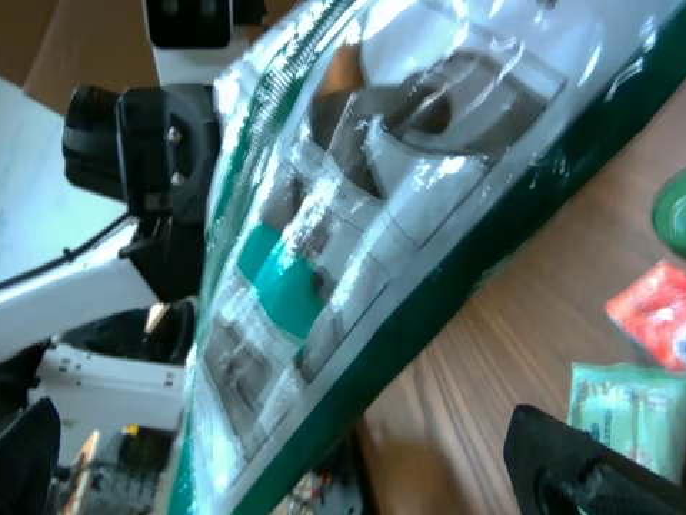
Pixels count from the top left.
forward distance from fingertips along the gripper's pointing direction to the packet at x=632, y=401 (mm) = 165
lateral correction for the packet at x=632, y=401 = right
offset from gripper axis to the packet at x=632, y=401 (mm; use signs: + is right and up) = (228, -141)
